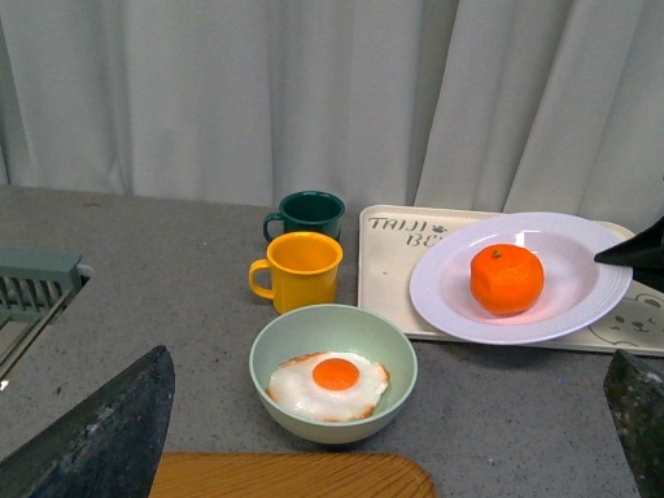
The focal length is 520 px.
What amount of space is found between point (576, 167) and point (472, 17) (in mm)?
241

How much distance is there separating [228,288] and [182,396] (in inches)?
6.55

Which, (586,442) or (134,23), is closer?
(586,442)

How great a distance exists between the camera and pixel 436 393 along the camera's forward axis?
1.532ft

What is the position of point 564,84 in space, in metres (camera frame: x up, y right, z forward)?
(0.196, 0.279, 0.622)

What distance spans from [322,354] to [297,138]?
13.82 inches

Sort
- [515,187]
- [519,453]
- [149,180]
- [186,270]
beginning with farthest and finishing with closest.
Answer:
[149,180] → [515,187] → [186,270] → [519,453]

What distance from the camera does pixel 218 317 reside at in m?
0.548

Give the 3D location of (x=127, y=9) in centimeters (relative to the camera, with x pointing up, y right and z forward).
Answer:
(28.7, -24.5, 63.3)

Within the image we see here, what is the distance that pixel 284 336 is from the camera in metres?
0.460

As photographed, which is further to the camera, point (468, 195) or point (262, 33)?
point (468, 195)

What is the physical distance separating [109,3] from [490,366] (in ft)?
2.012

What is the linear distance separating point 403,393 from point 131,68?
540 millimetres

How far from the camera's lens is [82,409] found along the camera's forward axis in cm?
7.8

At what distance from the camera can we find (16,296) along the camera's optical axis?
24.86 inches

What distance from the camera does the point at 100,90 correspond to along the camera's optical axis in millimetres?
708

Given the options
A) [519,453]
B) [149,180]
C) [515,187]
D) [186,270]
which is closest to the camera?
[519,453]

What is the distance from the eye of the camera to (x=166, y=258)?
0.643 metres

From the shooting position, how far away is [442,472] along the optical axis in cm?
39.2

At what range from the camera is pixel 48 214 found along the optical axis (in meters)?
0.729

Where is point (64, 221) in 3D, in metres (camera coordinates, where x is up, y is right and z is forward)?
(0.038, -0.369, 0.716)

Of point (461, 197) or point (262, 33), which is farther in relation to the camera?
point (461, 197)

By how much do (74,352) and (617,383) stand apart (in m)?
0.506
